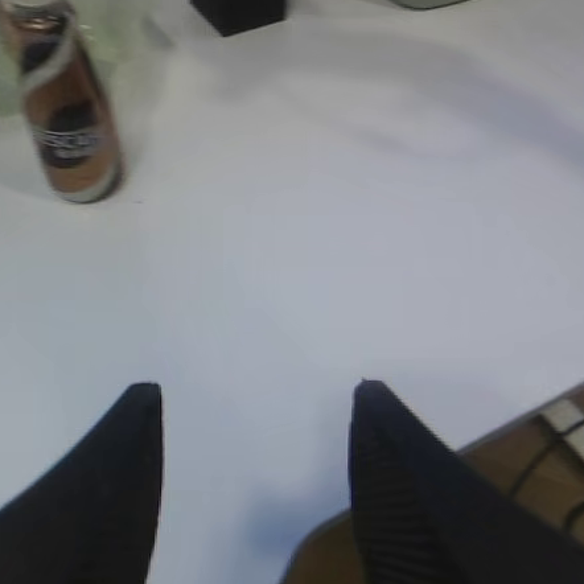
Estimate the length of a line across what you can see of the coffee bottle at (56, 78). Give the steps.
True size ≈ 4.7 cm
Opposite edges: (21, 90), (92, 66)
Apparent size = √((92 − 21)² + (90 − 66)²) = 75 px
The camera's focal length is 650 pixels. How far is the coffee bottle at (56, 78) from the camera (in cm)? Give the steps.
Distance = focal length × true size / apparent size = 650 × 4.7 / 75 = 40.7 cm
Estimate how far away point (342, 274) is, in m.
0.438
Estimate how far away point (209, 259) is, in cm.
44.4
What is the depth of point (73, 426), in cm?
36.8
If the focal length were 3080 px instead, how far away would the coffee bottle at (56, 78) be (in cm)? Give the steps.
Distance = focal length × true size / apparent size = 3080 × 4.7 / 75 = 193.0 cm
